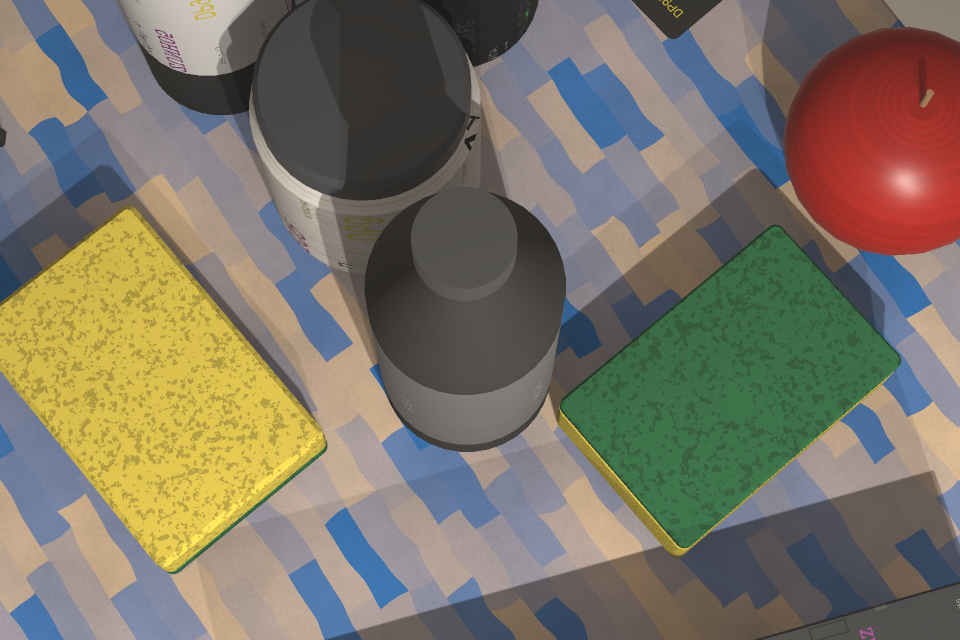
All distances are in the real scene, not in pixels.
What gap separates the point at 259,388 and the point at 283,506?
46 mm

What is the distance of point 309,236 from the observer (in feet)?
2.160

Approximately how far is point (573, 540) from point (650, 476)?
0.145 feet

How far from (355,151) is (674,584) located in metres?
0.195

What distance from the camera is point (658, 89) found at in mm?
708

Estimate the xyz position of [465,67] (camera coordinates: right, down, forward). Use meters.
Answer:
(-0.005, -0.082, 0.606)

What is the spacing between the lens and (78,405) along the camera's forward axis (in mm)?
652

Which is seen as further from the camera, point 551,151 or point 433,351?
point 551,151

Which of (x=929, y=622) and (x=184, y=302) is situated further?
(x=184, y=302)

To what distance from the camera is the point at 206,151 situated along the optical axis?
70.1 cm

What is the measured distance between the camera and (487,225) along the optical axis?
1.714 ft

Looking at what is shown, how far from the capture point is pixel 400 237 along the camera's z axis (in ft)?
1.826

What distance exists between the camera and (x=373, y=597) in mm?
660

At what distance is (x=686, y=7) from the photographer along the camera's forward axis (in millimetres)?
716

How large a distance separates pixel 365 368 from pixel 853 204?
0.606 ft

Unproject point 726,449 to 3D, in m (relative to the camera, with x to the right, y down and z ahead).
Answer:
(0.085, 0.045, 0.641)

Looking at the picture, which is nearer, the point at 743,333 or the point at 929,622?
the point at 929,622
